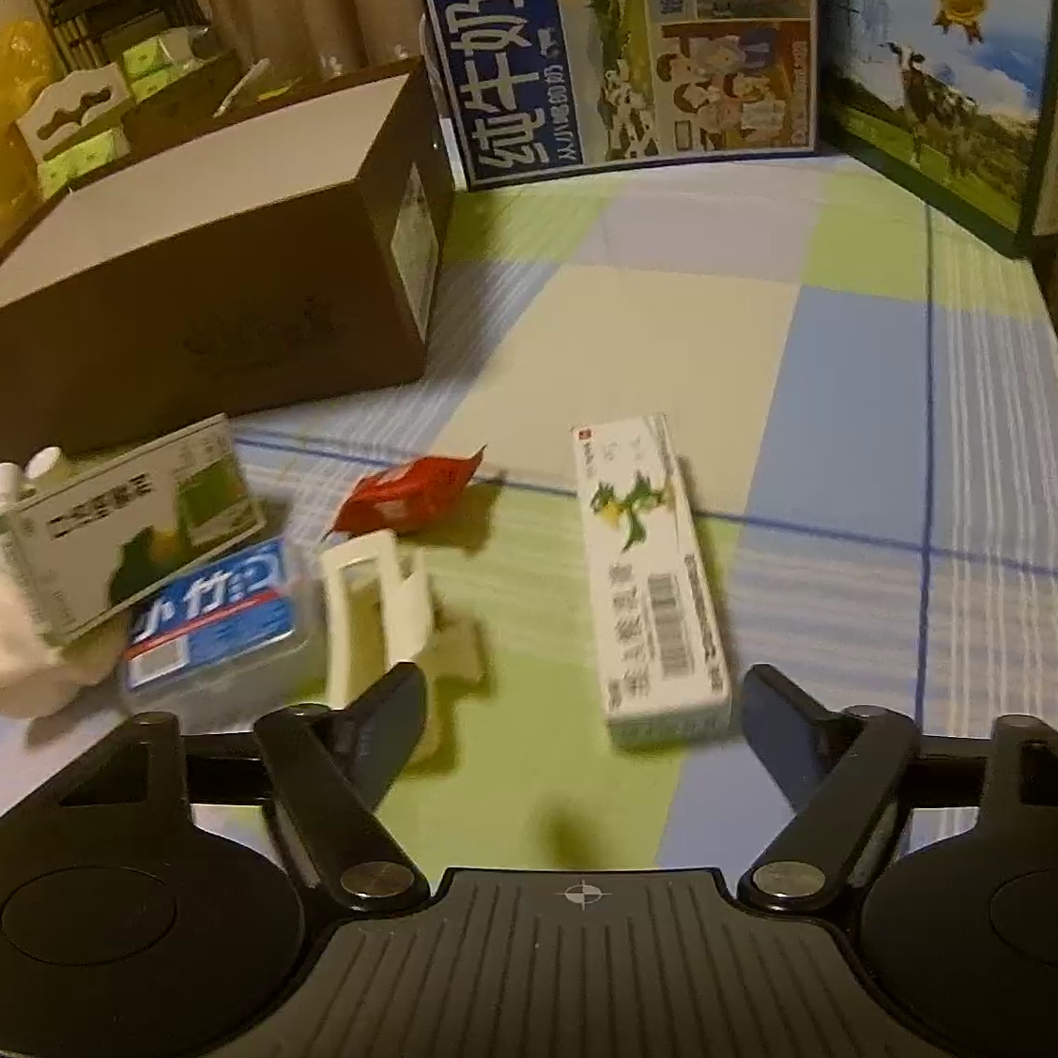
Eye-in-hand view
Prompt: Facing the camera, which way do I nudge the red packet at (406, 494) so it gets nearer the blue tissue pack, my right or left?
Response: Right.

Prompt: If the frame stays fixed, which way must the picture move to put the blue tissue pack in the centre, left or right?
Response: Right.

